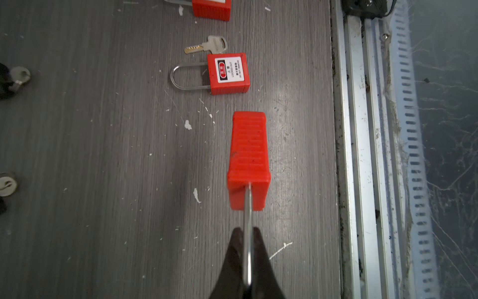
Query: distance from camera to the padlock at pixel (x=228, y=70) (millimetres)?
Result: 189 mm
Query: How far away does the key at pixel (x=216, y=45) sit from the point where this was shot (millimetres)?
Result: 210 mm
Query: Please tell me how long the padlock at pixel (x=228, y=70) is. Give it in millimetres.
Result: 93 mm
